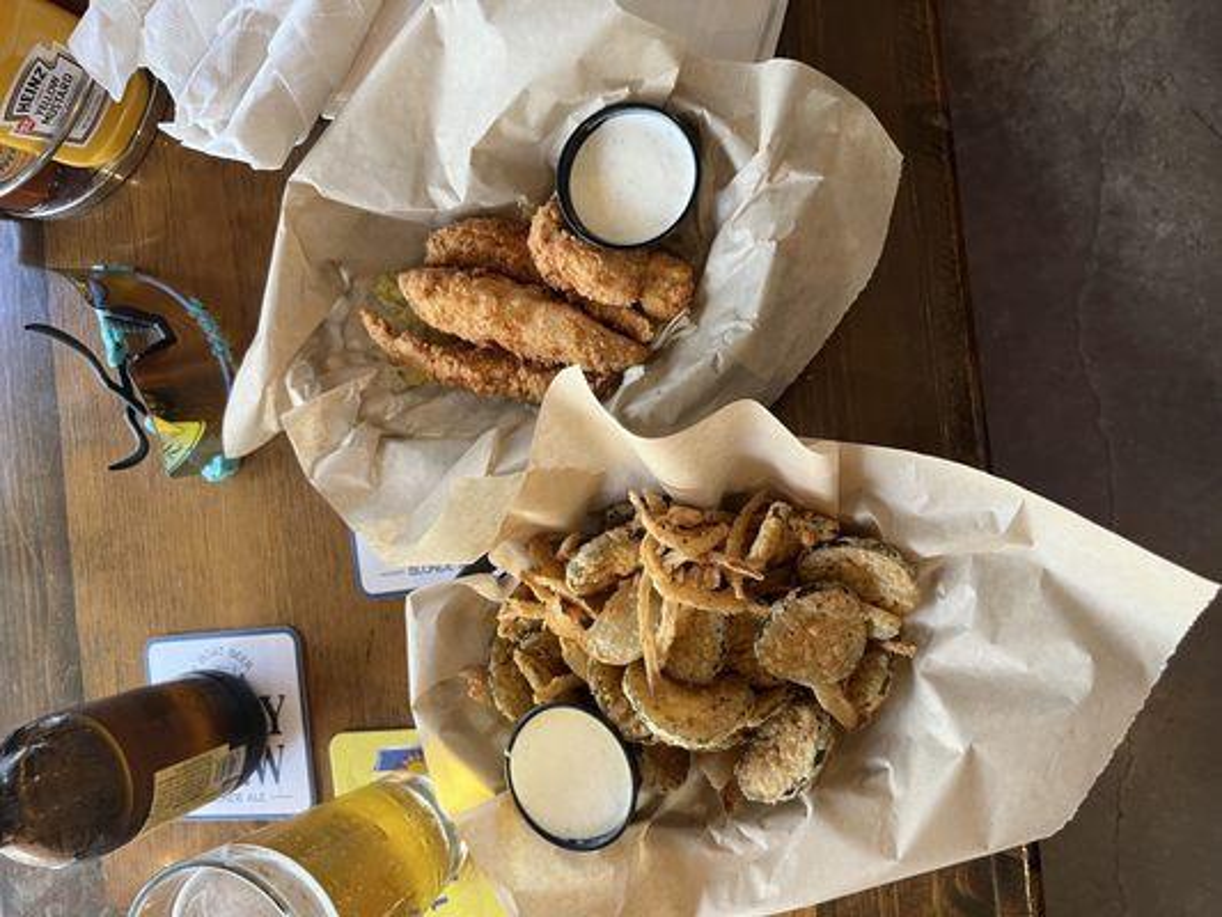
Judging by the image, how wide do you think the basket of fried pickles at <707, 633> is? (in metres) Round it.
0.19 metres.
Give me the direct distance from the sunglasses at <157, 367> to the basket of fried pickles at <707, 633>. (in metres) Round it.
0.32 metres.
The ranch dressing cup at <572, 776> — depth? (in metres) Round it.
0.81 metres.
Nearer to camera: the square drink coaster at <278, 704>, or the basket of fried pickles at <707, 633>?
The basket of fried pickles.
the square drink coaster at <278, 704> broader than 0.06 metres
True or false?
True.
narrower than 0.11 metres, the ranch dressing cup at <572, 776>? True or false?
True.
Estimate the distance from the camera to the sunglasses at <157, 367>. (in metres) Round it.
0.92 metres.
